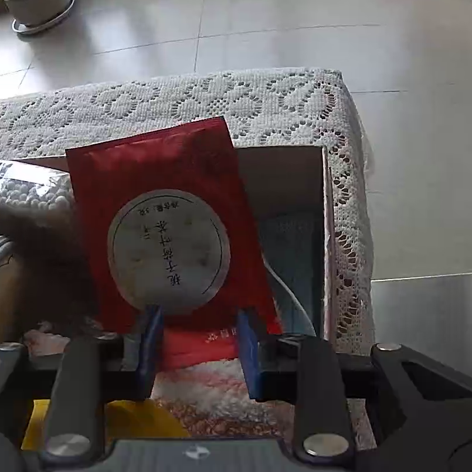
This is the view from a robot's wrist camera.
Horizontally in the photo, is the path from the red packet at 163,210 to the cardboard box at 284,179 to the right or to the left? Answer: right
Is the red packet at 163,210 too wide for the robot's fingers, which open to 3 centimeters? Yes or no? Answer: yes
